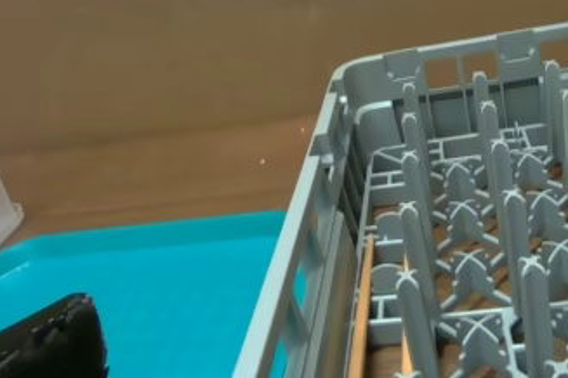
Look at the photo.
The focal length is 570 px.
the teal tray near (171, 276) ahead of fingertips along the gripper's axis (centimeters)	20.8
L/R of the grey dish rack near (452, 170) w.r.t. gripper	right
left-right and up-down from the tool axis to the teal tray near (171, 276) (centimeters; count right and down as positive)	(-12.6, 16.6)
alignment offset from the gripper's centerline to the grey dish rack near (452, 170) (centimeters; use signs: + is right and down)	(5.5, 11.8)
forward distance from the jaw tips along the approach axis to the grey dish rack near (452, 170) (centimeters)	26.0
